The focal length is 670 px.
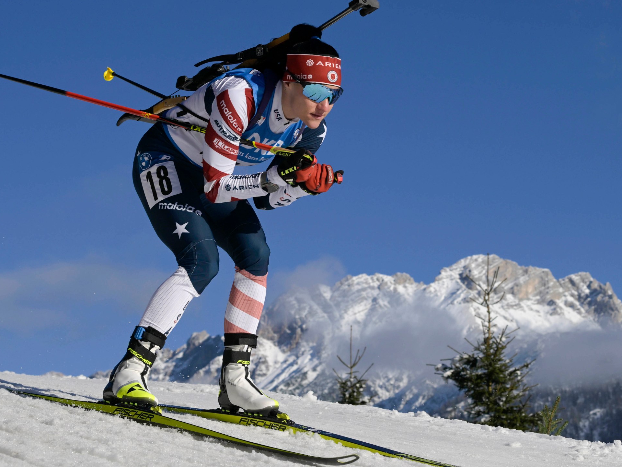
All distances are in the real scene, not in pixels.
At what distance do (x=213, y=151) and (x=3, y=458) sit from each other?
1975 mm

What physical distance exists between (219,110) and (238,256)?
2.94 feet

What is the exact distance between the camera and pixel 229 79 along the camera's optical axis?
3.87 metres

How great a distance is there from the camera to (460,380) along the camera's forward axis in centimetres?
1454

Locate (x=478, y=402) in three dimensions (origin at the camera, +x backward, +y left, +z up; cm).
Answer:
(-1436, -352, -356)

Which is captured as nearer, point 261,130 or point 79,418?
point 79,418

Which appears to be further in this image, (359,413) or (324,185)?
(359,413)

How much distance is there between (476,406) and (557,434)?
26.8ft

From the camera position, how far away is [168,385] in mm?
7699

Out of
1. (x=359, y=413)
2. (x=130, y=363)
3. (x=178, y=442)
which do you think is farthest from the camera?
(x=359, y=413)

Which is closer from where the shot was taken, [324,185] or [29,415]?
[29,415]

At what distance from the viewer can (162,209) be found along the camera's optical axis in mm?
3958

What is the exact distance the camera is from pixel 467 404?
14.5m

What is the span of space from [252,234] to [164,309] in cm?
72

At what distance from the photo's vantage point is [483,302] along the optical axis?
16.1m

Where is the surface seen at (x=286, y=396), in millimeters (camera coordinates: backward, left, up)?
(-7433, 272, -1800)

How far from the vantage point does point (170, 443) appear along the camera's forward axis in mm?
2924

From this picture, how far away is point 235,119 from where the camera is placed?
12.3 ft

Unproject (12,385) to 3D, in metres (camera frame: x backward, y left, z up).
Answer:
(-4.86, 2.19, -1.11)

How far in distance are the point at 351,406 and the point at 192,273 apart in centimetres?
384

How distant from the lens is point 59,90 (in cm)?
424

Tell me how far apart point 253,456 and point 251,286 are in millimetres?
1385

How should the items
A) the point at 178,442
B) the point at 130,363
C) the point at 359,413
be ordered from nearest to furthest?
the point at 178,442
the point at 130,363
the point at 359,413
